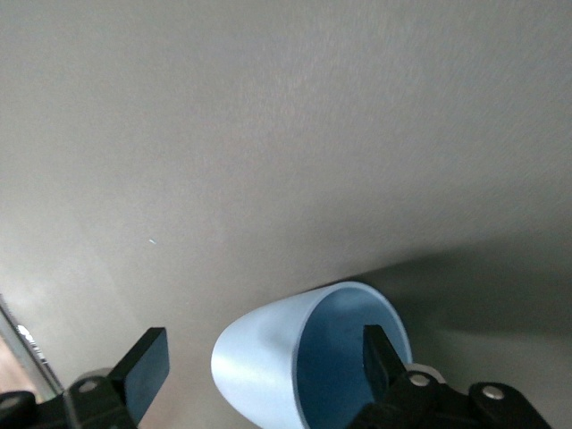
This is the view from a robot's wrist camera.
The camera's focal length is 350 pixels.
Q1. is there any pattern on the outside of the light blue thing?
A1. no, it's plain

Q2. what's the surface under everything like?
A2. it's a plain, smooth grey surface with a slight sheen.

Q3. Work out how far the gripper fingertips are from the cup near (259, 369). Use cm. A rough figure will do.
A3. 1cm

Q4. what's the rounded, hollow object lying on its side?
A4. a light blue cup

